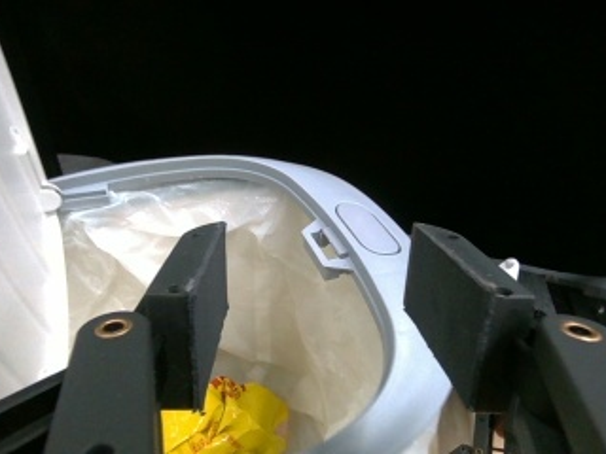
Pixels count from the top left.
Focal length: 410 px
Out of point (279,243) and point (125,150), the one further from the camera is point (125,150).
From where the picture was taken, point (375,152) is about 1.23 m away.
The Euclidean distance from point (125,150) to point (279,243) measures 1.38 m.
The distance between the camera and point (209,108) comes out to 1.27 m.
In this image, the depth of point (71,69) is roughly 1.29 m.
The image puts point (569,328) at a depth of 0.07 m.
